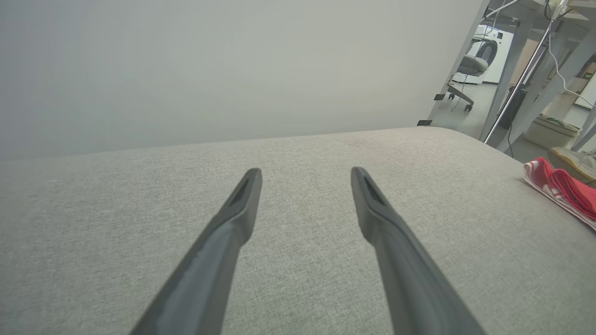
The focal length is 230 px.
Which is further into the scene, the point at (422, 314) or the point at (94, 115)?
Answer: the point at (94, 115)
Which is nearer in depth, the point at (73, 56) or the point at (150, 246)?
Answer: the point at (150, 246)
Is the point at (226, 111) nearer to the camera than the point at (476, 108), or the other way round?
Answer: the point at (226, 111)
